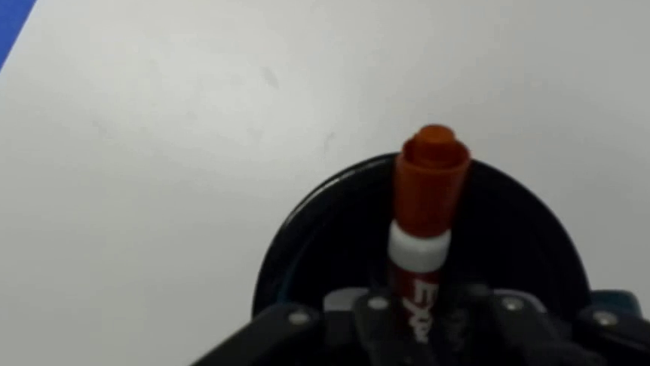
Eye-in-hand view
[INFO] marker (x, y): [420, 247]
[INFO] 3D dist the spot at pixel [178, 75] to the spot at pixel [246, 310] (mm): 118
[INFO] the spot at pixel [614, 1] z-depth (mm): 284
